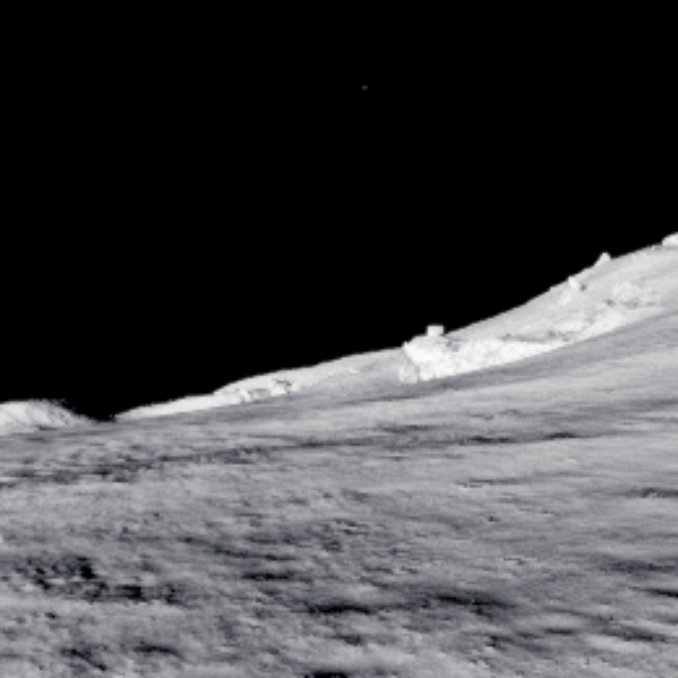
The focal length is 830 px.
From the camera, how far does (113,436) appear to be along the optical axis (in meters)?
46.1

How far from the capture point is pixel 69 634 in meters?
10.9

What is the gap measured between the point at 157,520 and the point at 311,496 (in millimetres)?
3531

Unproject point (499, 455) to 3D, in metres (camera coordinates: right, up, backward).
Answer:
(3.94, -2.93, -22.86)

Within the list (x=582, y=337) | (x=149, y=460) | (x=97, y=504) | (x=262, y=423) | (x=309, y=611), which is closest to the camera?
(x=309, y=611)

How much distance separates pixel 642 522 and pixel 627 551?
1.82 m

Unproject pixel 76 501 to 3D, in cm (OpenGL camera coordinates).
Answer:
(-699, -426, -2165)

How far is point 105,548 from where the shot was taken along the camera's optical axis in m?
15.7

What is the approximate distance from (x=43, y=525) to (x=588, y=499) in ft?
37.8

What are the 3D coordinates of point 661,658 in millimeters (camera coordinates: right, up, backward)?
(3143, -3180, -9342)

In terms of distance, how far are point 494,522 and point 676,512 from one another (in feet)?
9.87

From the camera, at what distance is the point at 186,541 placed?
15862mm

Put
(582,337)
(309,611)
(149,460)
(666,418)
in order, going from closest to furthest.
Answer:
1. (309,611)
2. (666,418)
3. (149,460)
4. (582,337)

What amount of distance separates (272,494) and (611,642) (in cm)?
1133

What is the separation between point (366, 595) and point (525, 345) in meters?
72.6

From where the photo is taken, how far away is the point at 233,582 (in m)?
12.9

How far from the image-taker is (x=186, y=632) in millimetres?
10724

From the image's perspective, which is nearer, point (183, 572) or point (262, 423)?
point (183, 572)

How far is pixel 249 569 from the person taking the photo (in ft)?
44.5

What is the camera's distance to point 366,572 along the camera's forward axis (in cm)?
1303

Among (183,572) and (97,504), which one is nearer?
(183,572)

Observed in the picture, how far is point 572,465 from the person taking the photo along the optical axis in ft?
67.4
